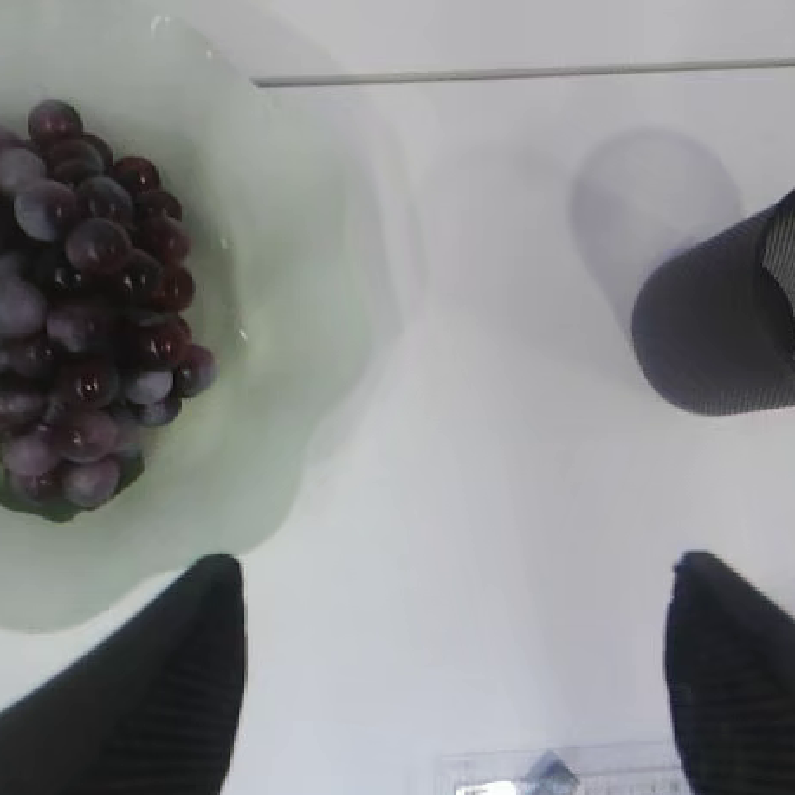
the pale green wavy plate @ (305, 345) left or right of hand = left
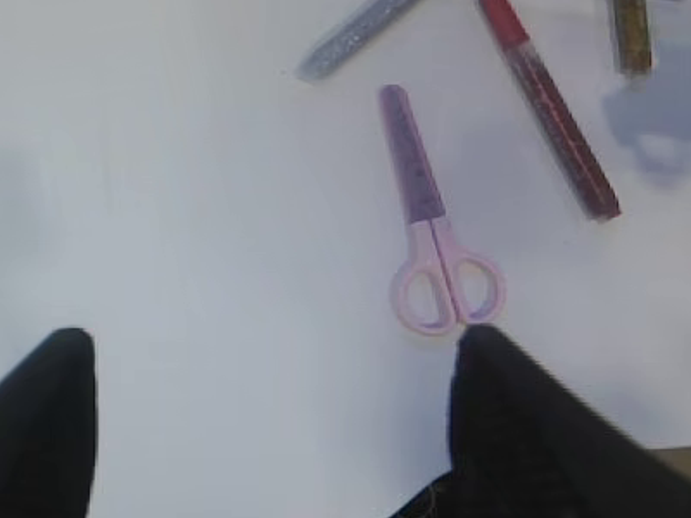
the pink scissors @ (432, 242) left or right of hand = right
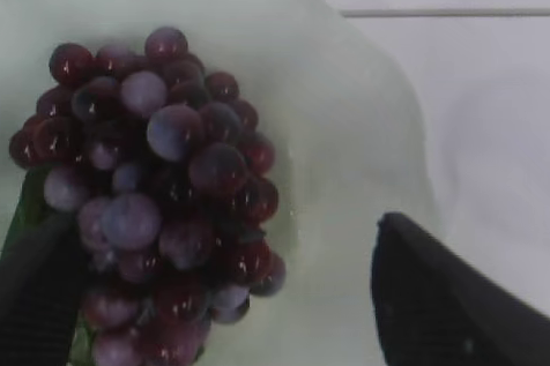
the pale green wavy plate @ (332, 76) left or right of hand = right
